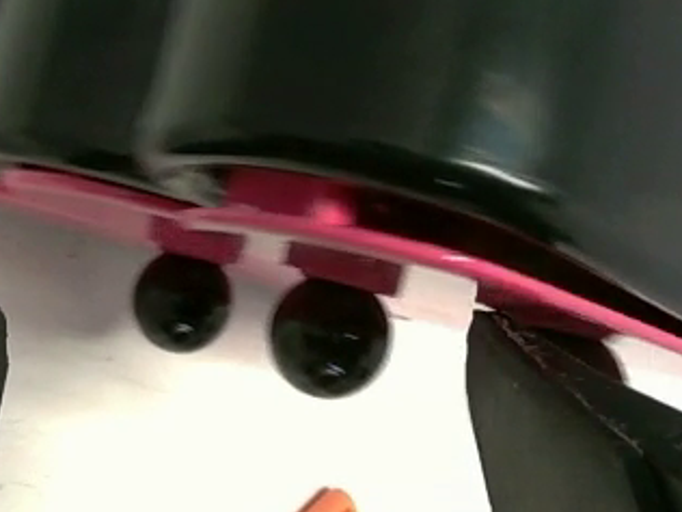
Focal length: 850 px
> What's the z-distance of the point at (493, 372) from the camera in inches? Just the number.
5
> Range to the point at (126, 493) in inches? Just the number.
11
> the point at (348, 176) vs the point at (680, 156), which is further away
point at (680, 156)
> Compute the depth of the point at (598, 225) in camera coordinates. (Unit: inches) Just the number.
4
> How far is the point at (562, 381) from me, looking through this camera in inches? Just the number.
4
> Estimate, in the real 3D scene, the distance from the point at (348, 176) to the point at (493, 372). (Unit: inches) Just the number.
2
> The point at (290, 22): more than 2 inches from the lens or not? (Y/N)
Y
